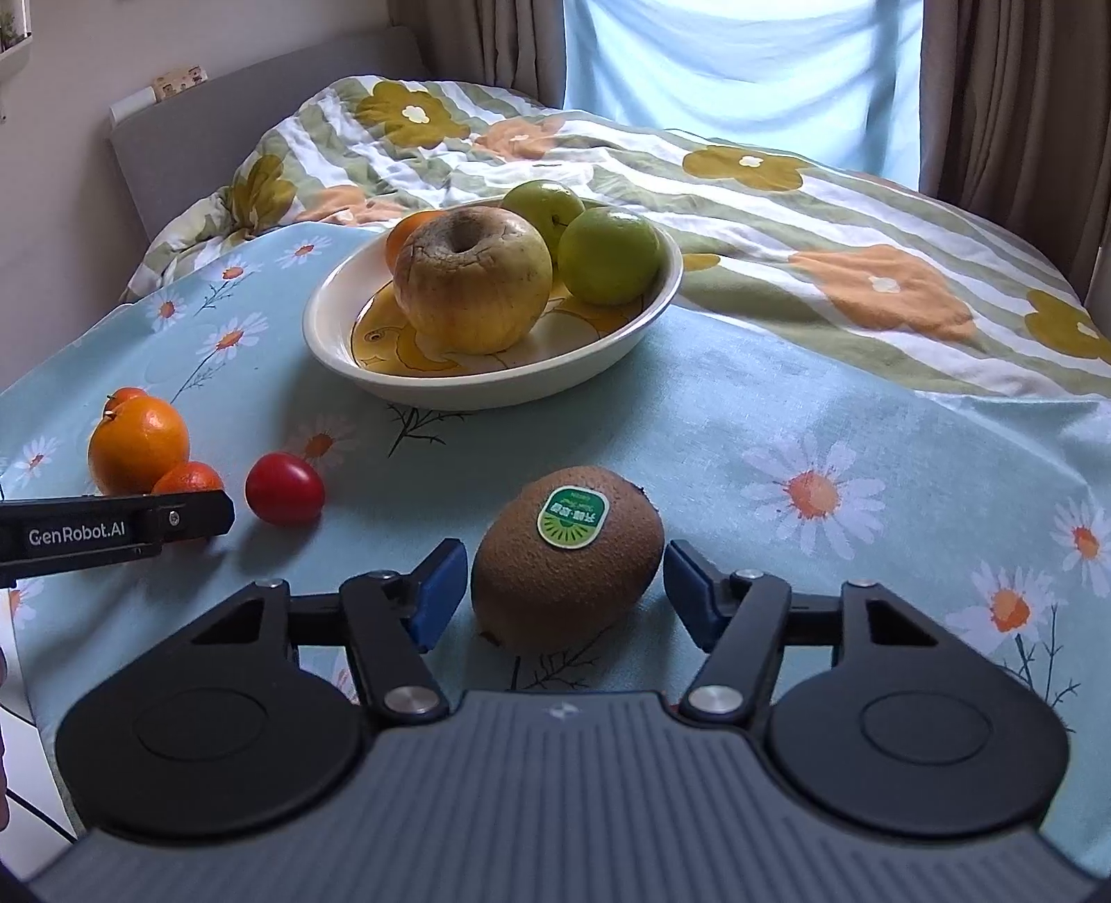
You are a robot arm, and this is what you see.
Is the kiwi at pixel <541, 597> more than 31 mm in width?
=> yes
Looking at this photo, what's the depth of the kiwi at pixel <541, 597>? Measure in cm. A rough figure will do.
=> 12
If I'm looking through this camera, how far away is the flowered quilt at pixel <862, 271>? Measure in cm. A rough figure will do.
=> 62
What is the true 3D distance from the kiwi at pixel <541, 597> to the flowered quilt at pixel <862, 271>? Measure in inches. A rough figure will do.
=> 28
